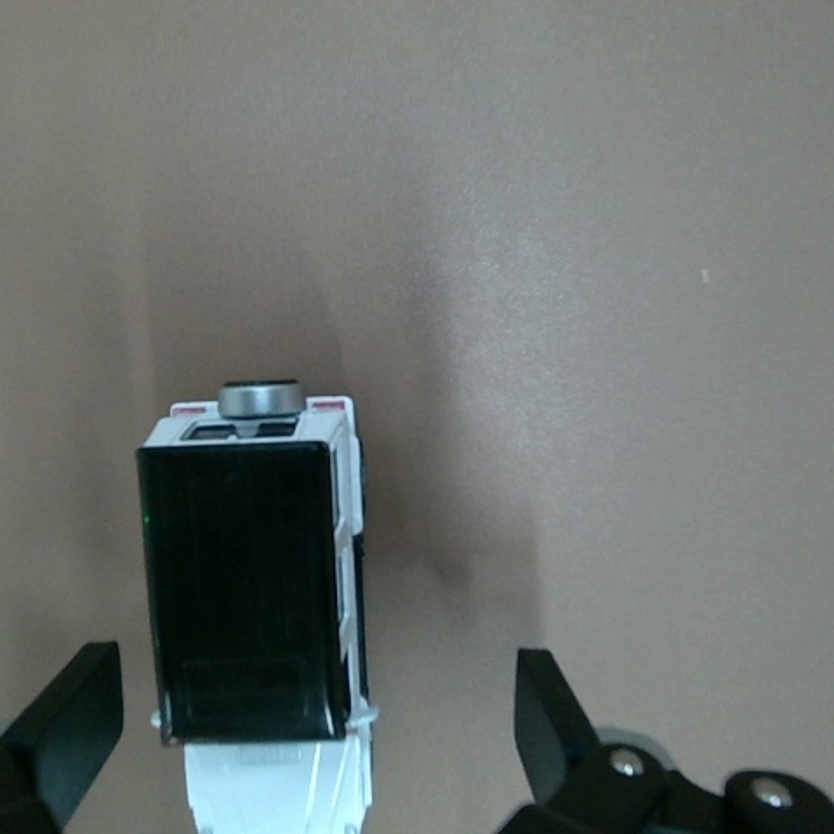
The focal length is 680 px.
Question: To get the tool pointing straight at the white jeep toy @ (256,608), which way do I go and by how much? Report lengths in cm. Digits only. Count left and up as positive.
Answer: (1.2, 2.4)

